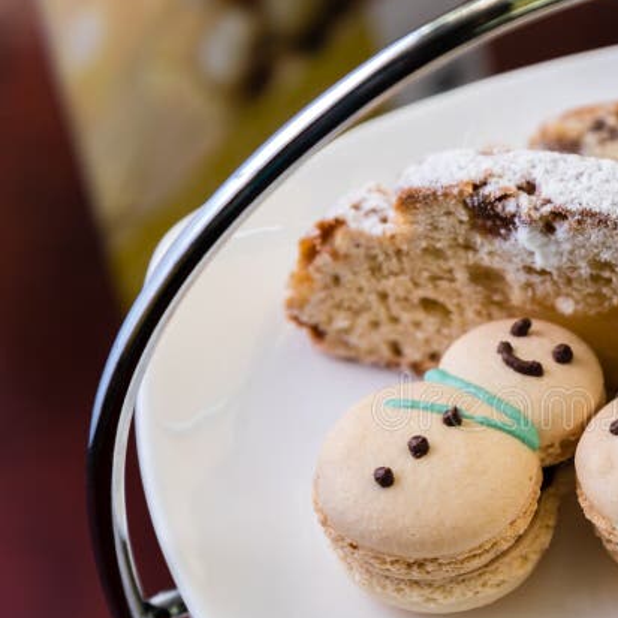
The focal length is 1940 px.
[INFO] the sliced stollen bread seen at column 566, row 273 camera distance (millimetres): 350
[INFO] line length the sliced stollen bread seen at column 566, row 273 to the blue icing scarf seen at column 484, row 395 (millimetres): 29
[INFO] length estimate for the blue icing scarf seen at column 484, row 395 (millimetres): 26
